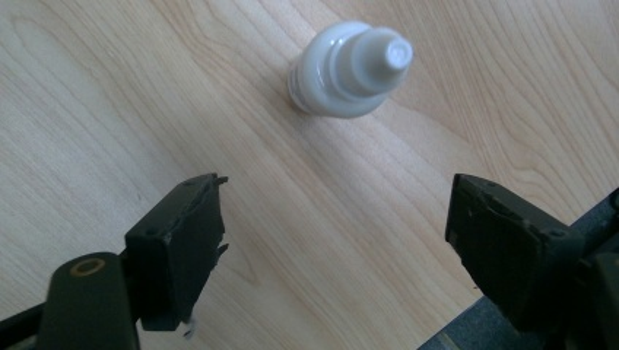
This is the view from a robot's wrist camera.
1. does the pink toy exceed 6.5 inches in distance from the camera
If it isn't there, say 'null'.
null
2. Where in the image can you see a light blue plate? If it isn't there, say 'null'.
null
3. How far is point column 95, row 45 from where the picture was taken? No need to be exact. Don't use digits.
Five inches
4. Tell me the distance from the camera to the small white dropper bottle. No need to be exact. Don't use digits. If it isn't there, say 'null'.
Three inches
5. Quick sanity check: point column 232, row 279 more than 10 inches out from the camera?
Nope
